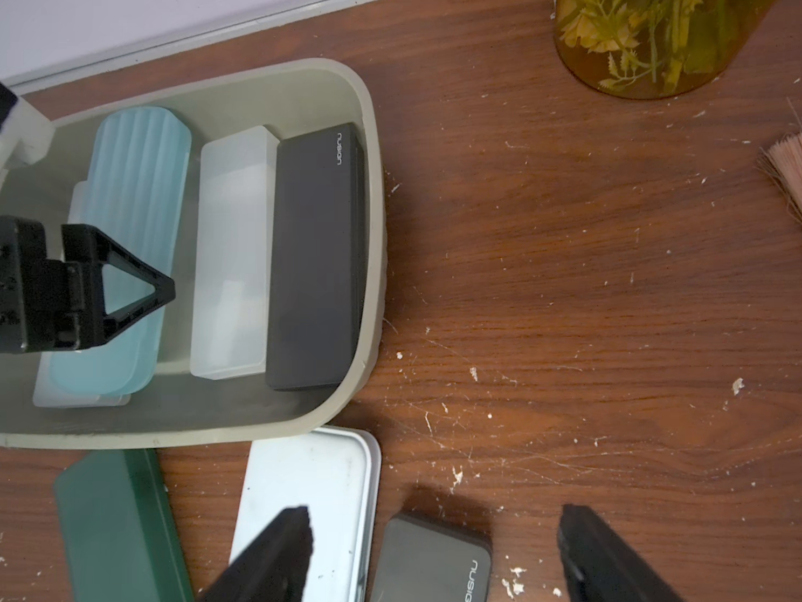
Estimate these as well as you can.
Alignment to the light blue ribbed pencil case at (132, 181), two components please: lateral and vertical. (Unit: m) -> Left: 0.232 m; up: 0.052 m.
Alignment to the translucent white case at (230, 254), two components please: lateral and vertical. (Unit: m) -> Left: 0.154 m; up: 0.001 m.
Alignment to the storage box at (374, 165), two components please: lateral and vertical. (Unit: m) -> Left: 0.030 m; up: 0.067 m.
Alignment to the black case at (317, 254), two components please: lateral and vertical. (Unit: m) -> Left: 0.077 m; up: 0.007 m.
